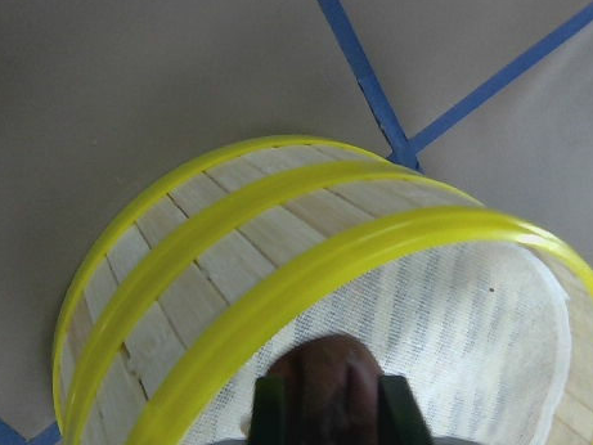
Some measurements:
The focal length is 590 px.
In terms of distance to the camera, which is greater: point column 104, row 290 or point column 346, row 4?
Point column 346, row 4.
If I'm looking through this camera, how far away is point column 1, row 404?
268 mm.
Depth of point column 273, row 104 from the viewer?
275 mm.
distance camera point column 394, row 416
140 mm.
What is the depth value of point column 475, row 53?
315 mm.
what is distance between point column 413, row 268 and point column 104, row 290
119 mm.
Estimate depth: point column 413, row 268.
228 mm.
